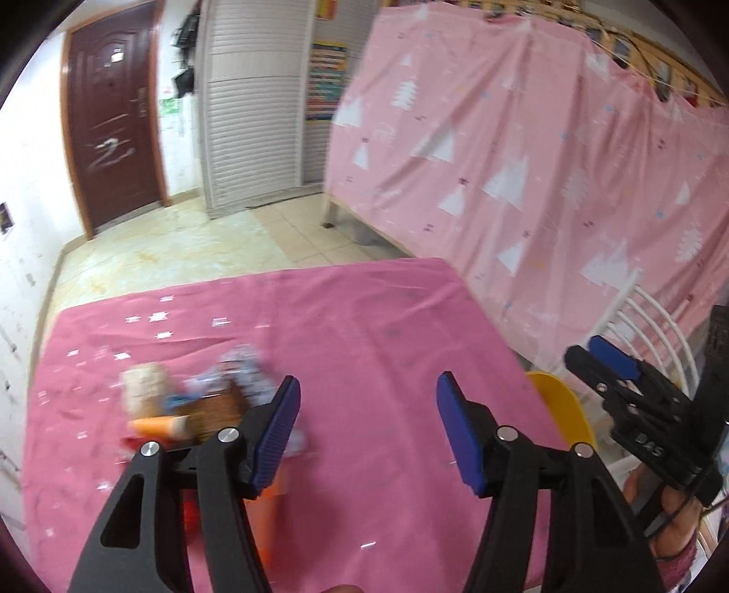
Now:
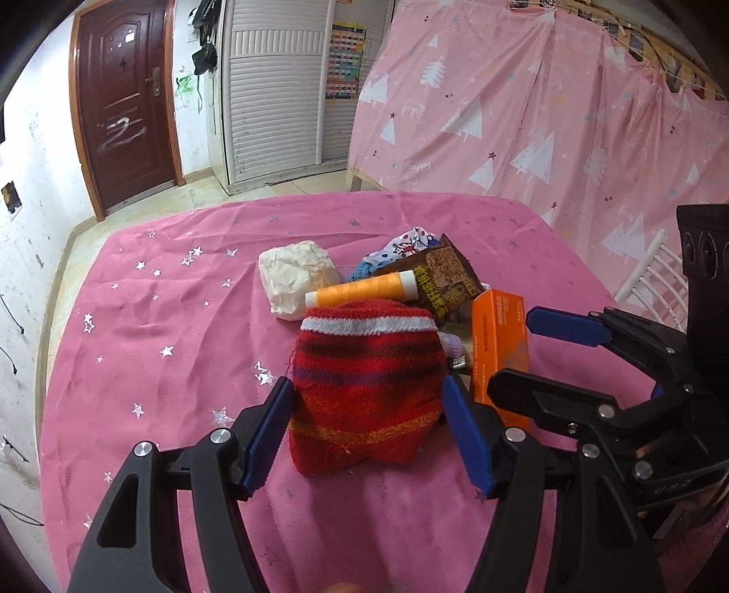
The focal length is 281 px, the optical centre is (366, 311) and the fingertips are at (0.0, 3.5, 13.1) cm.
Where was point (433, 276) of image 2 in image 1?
[207, 421]
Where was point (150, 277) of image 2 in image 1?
[77, 366]
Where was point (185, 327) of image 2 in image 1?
[91, 417]
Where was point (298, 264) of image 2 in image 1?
[131, 393]
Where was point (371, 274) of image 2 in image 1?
[173, 409]
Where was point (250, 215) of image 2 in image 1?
[144, 310]
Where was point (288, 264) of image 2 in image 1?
[126, 392]
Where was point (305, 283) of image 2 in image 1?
[137, 409]
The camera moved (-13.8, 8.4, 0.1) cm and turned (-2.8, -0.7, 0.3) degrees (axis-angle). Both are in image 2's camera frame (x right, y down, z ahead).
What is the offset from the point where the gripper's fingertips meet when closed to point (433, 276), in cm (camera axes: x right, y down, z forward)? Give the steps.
In image 1: (207, 421)
Lens distortion: too large to triangulate
Depth by eye ≈ 15.3 cm
Right of the camera = (x − centre x) × depth ÷ focal length = (433 − 366) × 15.3 ÷ 281 = 3.6 cm
Down from the camera = (y − centre y) × depth ÷ focal length = (276 − 311) × 15.3 ÷ 281 = -1.9 cm
From the fingertips = (right, down, depth) − fingertips = (3.6, -1.9, 15.3) − (0.0, 3.5, 13.1) = (3.6, -5.4, 2.2) cm
Between the fingers? no
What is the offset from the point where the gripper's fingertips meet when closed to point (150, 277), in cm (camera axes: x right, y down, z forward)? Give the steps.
In image 1: (77, 366)
Lens distortion: too large to triangulate
Depth by eye ≈ 18.2 cm
Right of the camera ≈ -18.1 cm
Down from the camera ≈ -2.9 cm
From the fingertips = (right, down, depth) − fingertips = (-18.1, -2.9, 18.2) − (0.0, 3.5, 13.1) = (-18.1, -6.4, 5.1) cm
Between the fingers? no
